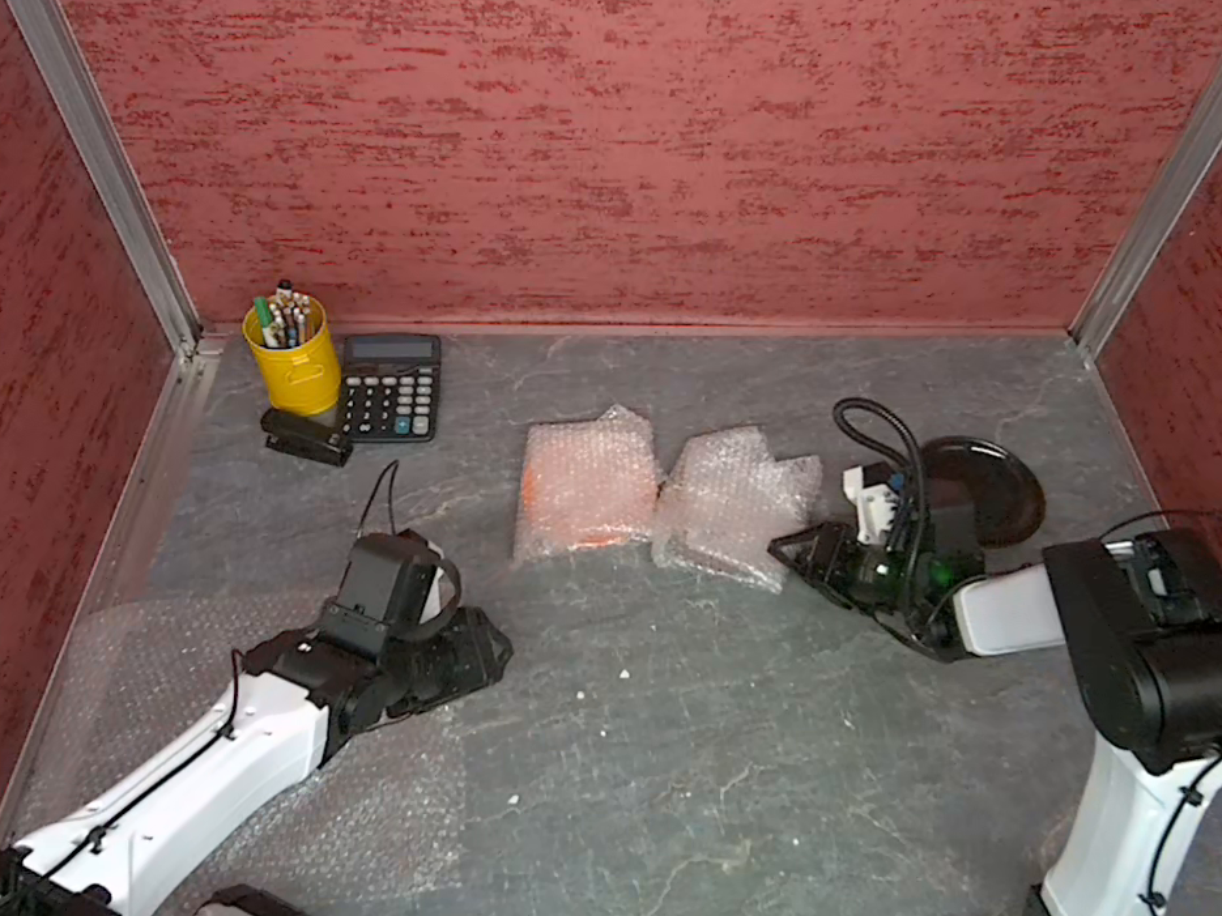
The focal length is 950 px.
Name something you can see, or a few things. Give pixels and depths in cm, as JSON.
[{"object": "black stapler", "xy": [309, 437], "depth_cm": 108.8}, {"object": "pens in cup", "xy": [284, 320], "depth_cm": 101.2}, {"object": "black calculator", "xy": [388, 387], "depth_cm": 114.3}, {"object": "bubble wrapped orange plate", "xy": [587, 498], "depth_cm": 102.4}, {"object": "yellow pen cup", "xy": [293, 344], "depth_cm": 105.2}]
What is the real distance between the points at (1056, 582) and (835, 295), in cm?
68.8
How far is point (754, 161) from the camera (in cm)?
105.4
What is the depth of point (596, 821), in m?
0.851
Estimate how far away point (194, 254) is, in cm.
117.9
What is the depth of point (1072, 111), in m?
1.020
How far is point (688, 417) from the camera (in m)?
1.148
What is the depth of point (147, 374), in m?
1.194
